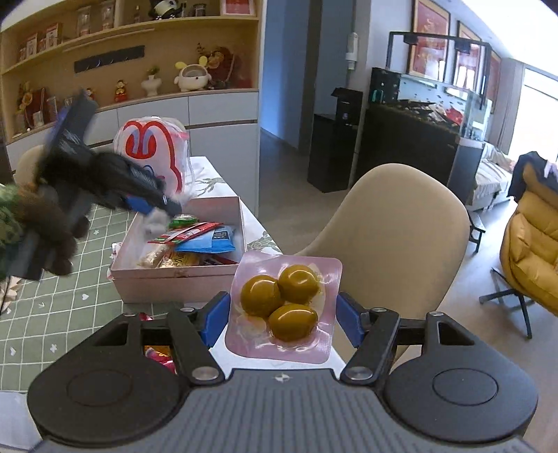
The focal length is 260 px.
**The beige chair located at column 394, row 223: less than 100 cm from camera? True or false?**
true

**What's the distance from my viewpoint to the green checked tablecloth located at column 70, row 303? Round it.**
around 31 cm

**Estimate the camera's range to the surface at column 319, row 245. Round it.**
around 81 cm

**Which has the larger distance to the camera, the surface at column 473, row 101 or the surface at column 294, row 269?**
the surface at column 473, row 101

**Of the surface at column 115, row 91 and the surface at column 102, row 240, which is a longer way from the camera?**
the surface at column 115, row 91

